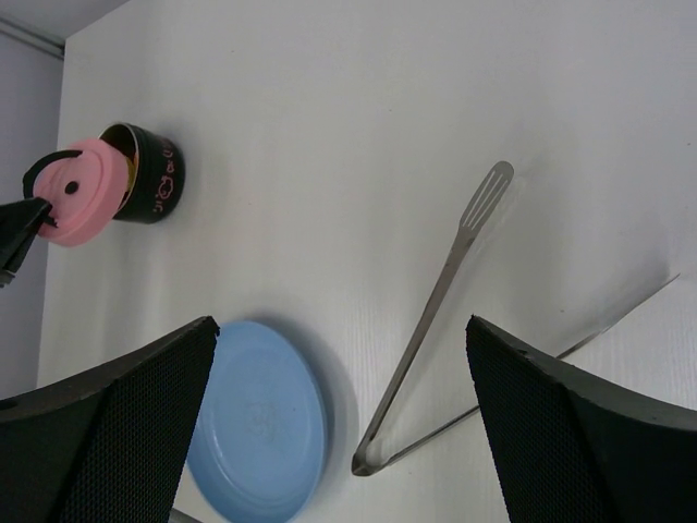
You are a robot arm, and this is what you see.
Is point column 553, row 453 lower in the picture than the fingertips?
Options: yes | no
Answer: yes
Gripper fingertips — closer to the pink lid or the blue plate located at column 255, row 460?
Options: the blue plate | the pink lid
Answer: the blue plate
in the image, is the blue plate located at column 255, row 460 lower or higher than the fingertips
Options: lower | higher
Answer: lower
